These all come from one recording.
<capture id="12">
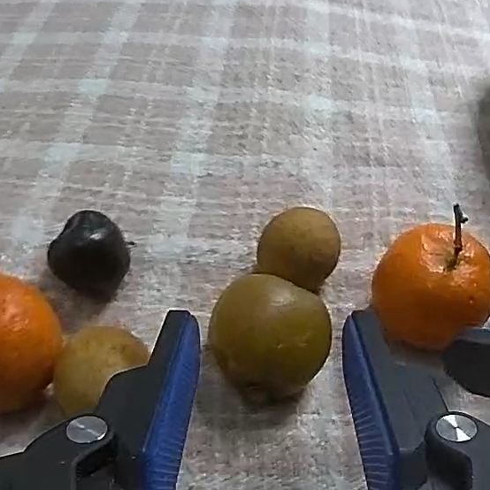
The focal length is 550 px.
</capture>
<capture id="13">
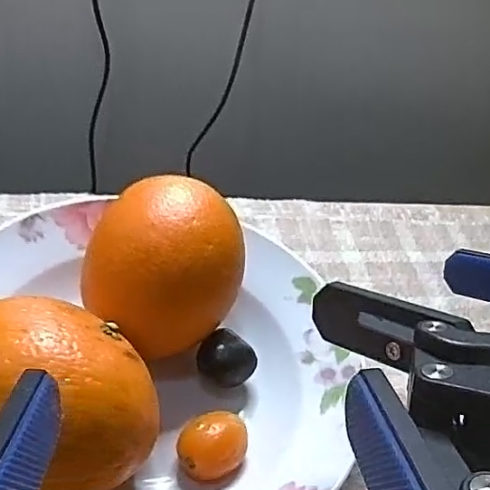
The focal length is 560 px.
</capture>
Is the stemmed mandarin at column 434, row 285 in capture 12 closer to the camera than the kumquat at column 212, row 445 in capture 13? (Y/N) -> Y
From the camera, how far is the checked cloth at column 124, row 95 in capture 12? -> 0.221 meters
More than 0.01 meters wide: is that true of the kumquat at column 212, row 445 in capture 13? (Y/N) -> Y
